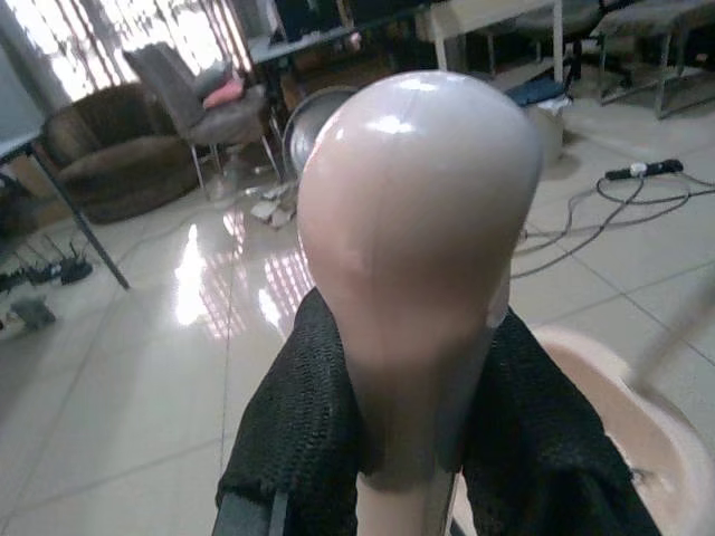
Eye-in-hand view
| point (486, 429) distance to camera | 6.5 centimeters |
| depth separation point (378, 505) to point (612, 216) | 123.9 centimeters |
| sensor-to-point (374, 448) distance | 7.0 centimeters |
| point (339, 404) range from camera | 6.0 centimeters |
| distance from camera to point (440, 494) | 8.0 centimeters |
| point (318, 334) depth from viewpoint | 6.7 centimeters |
